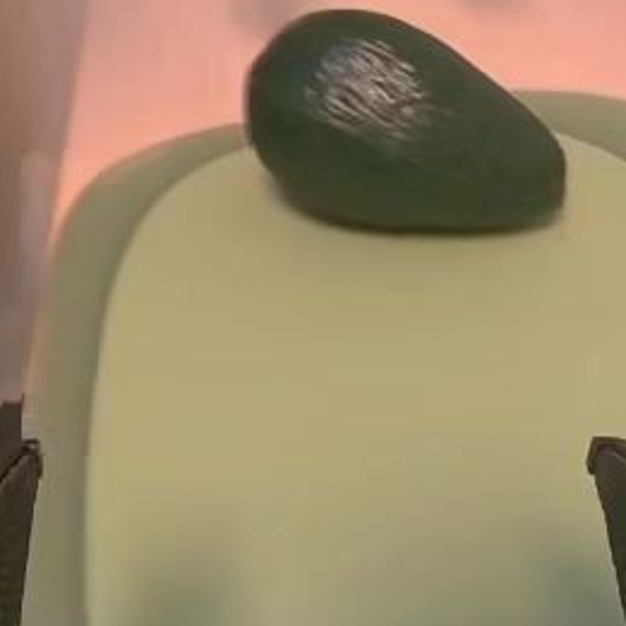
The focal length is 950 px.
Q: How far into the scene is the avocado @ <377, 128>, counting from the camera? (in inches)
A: 9.5 inches or so.
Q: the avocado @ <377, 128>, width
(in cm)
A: 5.3 centimetres
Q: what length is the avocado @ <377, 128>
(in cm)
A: 7.8 centimetres.
